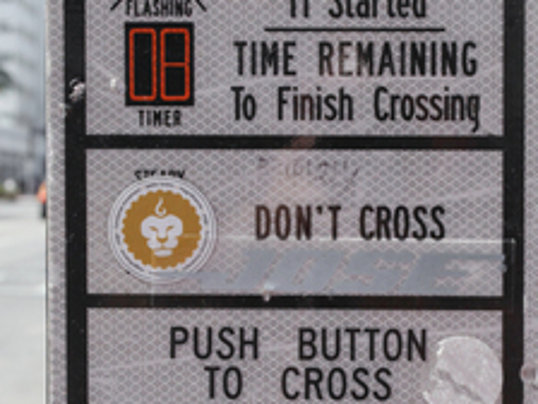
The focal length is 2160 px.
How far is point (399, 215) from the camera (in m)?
0.951
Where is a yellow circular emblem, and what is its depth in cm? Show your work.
Pixel: (162, 229)
Opposite edges: (111, 227), (214, 234)
Size in pixels = √((214 − 111)² + (234 − 227)²) = 103 px
Physical size ≈ 4.6 cm
Depth = focal length × physical size ÷ size in pixels = 2160 × 4.6 ÷ 103 = 96.5 cm
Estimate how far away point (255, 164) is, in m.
0.950
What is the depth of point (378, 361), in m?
0.957
